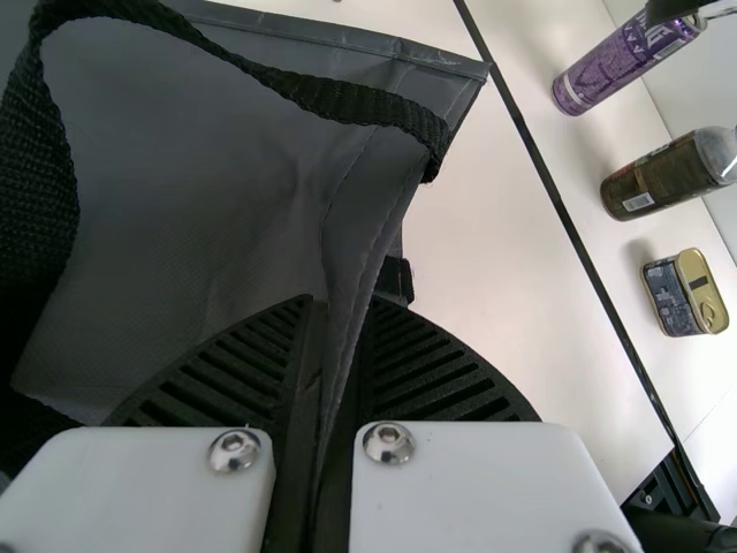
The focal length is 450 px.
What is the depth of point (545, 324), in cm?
45.5
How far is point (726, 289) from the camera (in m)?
0.624
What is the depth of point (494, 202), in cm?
46.4
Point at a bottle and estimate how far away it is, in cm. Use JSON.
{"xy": [697, 164], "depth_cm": 43.6}
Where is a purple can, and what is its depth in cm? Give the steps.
Location: (633, 48)
Edges: (612, 34), (640, 75)
Size in the image = √((640 − 612)² + (75 − 34)²) = 50 px
Actual size ≈ 5.4 cm
Distance from the camera = focal length × actual size / size in the image = 450 × 5.4 / 50 = 48.6 cm
